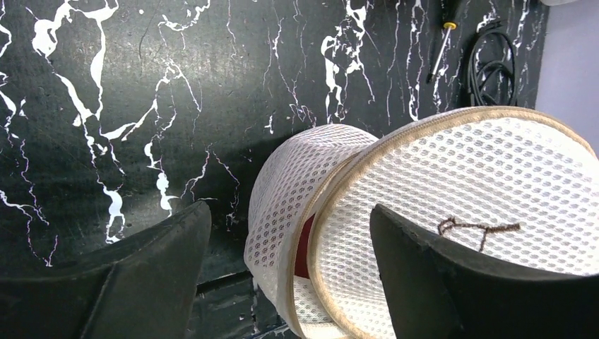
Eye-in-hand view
> Could you estimate how far the laundry bag at (485, 171) is from the fingertips of the gripper?
About 9.3 centimetres straight-line.
> how much further does the gripper need to advance to be level with the tan zipper tape at (477, 114)
1.9 centimetres forward.
> how much further forward from the gripper tips to the screwdriver
About 30.5 centimetres, forward only.
